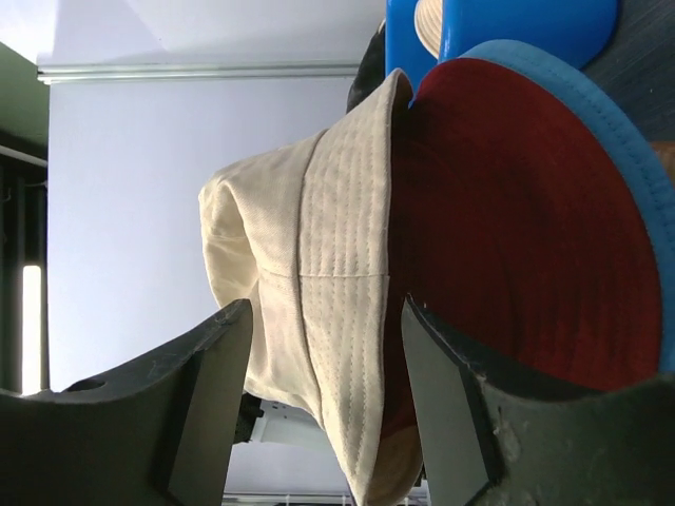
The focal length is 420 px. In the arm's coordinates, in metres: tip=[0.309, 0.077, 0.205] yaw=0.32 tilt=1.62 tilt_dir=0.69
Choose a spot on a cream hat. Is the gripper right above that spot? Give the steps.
Cream hat: pixel (301, 264)
Going straight down, the gripper lands at: (650, 321)
Error right in the image ≈ 0.025 m (measured parallel to the ground, though from here the point appears left of the landing spot)
Error up in the image ≈ 0.029 m
Image right, in the arm's axes = (cos(yaw), sin(yaw)) = (cos(0.32), sin(0.32)) = (0.949, 0.315)
Image up, in the arm's axes = (-sin(yaw), cos(yaw)) = (-0.315, 0.949)
Move = error right · image right + error up · image up = 0.025 · (0.949, 0.315) + 0.029 · (-0.315, 0.949) = (0.015, 0.035) m
Target = tip + move = (0.309, 0.077) + (0.015, 0.035) = (0.324, 0.112) m
Length of the move = √(0.015² + 0.035²) = 0.038 m
Lined up (within 0.02 m)? 0.038 ≥ 0.02, so no
